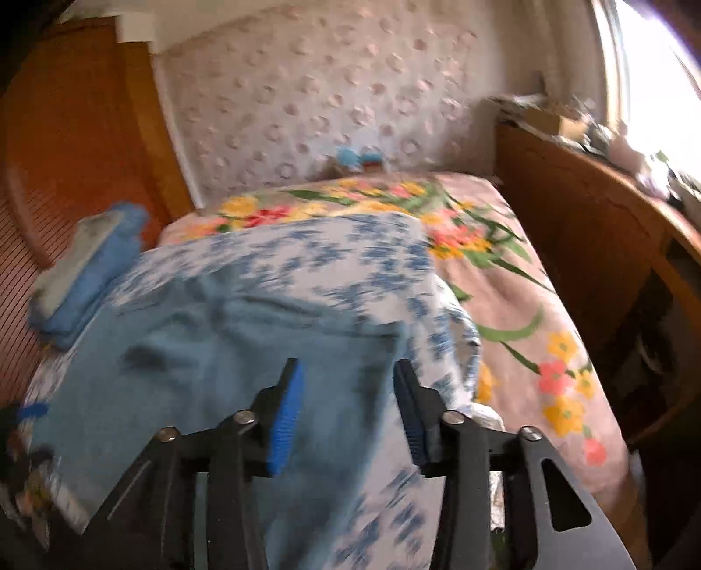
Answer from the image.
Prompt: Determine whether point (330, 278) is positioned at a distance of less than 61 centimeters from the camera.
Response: yes

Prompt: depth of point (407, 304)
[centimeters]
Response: 23.5 centimeters

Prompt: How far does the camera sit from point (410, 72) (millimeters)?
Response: 1265 millimeters

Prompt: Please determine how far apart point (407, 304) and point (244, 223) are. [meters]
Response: 1.036 meters

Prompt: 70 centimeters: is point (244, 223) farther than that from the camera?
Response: yes

